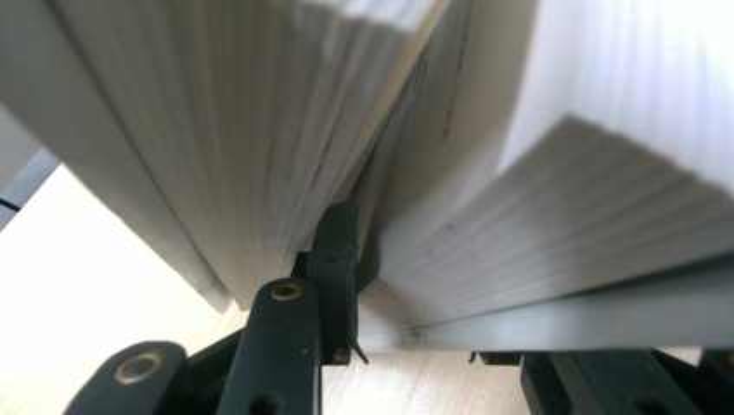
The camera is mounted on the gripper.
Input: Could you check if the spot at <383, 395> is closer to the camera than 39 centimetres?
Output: yes
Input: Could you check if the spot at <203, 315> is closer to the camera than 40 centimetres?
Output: yes
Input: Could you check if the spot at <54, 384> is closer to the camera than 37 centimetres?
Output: yes
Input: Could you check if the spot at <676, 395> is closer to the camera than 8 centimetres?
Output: yes
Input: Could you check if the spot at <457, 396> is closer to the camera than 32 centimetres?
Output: yes
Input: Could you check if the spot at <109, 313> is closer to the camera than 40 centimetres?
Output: yes
